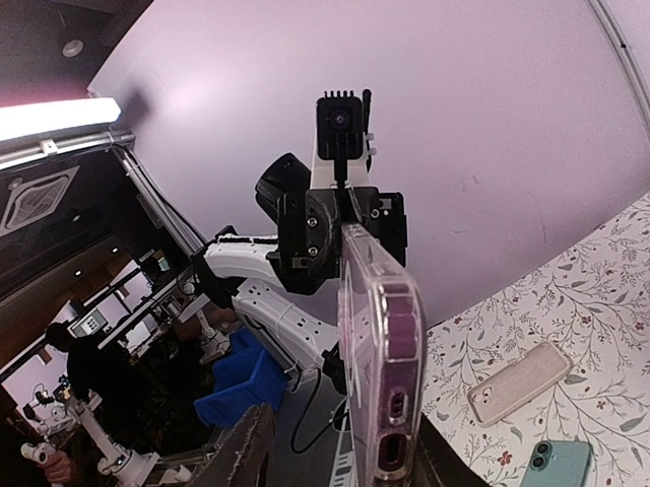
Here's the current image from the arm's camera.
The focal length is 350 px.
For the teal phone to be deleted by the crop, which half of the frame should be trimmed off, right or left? Right.
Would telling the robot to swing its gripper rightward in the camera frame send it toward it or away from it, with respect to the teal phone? Toward it.
